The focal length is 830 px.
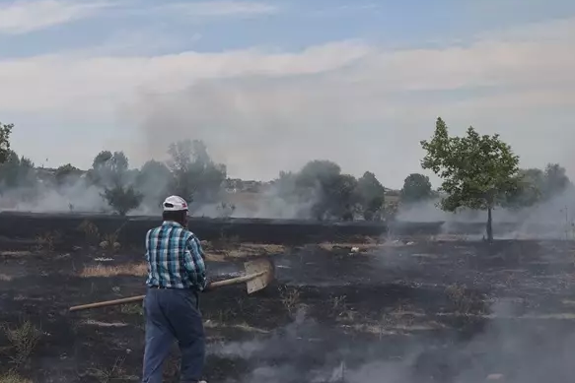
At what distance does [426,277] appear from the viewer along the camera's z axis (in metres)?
20.3

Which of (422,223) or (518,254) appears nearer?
(518,254)

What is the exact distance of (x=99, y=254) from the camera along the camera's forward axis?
76.6 feet

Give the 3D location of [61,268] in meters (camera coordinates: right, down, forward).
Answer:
(-5.28, 1.80, 19.35)

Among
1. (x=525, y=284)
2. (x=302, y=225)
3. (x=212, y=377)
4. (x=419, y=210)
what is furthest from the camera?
(x=419, y=210)

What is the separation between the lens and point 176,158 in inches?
2803

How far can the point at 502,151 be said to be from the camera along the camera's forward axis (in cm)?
3021

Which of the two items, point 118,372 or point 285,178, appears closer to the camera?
point 118,372

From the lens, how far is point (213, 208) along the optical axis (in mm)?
68080

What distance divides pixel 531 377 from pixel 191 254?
4.46 meters

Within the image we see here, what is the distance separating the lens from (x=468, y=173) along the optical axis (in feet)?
98.5

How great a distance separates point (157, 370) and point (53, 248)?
17.4m

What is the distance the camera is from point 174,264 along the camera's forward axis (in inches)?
320

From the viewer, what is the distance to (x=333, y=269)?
70.4 feet

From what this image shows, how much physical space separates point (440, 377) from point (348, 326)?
3099mm

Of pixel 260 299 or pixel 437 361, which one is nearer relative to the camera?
pixel 437 361

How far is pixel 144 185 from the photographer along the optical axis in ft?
232

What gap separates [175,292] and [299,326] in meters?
4.82

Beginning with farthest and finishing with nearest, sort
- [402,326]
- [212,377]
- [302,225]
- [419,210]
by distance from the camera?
1. [419,210]
2. [302,225]
3. [402,326]
4. [212,377]

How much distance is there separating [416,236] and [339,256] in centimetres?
1302

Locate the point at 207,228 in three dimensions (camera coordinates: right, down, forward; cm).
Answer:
(-373, 173, 3883)

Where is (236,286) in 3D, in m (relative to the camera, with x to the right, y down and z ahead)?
(-1.03, 1.86, 16.71)

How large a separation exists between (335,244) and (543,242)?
28.8ft
